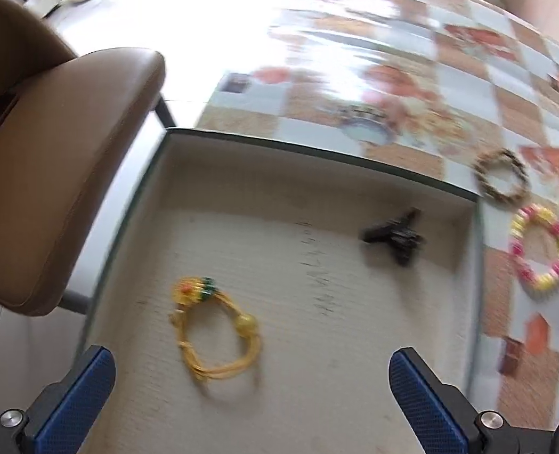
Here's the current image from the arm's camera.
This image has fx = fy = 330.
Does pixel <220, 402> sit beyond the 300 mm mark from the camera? No.
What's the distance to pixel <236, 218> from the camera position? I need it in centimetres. Roughly 21.1 cm.
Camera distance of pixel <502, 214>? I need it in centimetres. Roughly 21.8 cm.
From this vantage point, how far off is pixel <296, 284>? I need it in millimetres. Roughly 194 mm.
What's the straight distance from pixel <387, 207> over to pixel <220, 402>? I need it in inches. Roughly 6.3 in.
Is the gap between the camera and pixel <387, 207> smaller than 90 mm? No.
